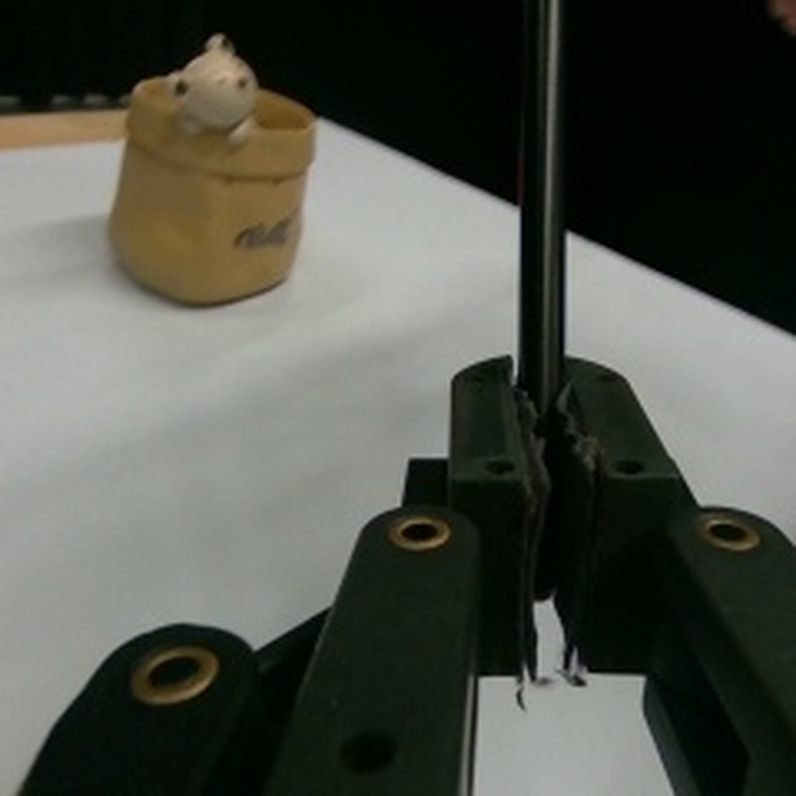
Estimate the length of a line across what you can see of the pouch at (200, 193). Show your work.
Real size ≈ 7.2 cm
Endpoints: (122, 181), (298, 209)
Size in the image = √((298 − 122)² + (209 − 181)²) = 178 px
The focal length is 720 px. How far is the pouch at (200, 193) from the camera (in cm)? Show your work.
Distance from the camera = focal length × real size / size in the image = 720 × 7.2 / 178 = 29.1 cm
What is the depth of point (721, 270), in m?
0.685
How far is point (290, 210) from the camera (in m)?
0.322
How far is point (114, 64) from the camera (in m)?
2.077
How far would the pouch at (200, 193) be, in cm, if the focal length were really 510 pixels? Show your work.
Distance from the camera = focal length × real size / size in the image = 510 × 7.2 / 178 = 20.6 cm
